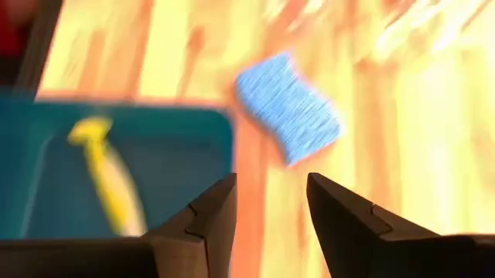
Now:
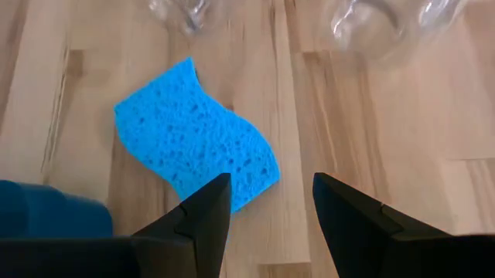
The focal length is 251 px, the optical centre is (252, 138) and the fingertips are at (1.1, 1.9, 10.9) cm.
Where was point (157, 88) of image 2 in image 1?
[265, 69]
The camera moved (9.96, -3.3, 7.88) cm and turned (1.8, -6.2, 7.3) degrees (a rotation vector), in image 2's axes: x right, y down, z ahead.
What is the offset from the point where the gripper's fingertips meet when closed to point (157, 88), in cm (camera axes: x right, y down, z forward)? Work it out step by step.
Same point in image 1: (265, 69)
Lens distortion: small
With the camera's turn undone = (265, 69) rotated by (-1.8, 6.2, -7.3) degrees = (284, 74)
Parallax in x = 284 − 157 = 127 px
Pixels from centre = 284 − 252 = 32 px
Depth = (focal length × move right − pixels from centre × move ahead) / parallax = (251 × 9.96 − 32 × 7.88) / 127 = (2499.96 − 252.16) / 127 = 2247.8 / 127 = 17.7 cm
Right of the camera = (x − centre x) × depth / focal length = (157 − 252) × 17.7 / 251 = -6.7 cm
Down from the camera = (y − centre y) × depth / focal length = (88 − 138) × 17.7 / 251 = -3.5 cm
Offset = (right, down, depth) − fingertips = (-6.7, -3.5, 17.7) − (1.1, 1.9, 10.9) = (-7.8, -5.4, 6.8) cm
Would the fingertips close on that exact spot? no
